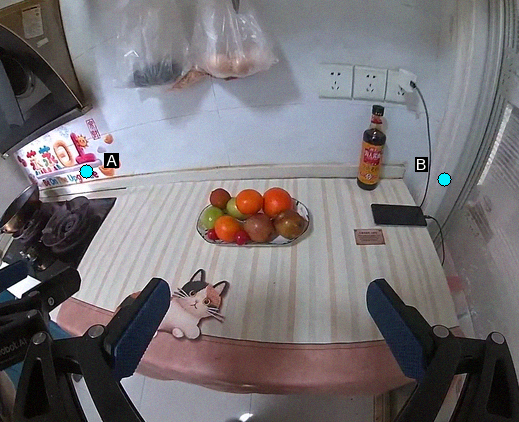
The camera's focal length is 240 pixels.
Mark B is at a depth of 49.2 cm.
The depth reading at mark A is 79.7 cm.
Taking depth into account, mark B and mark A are 126.5 cm apart.
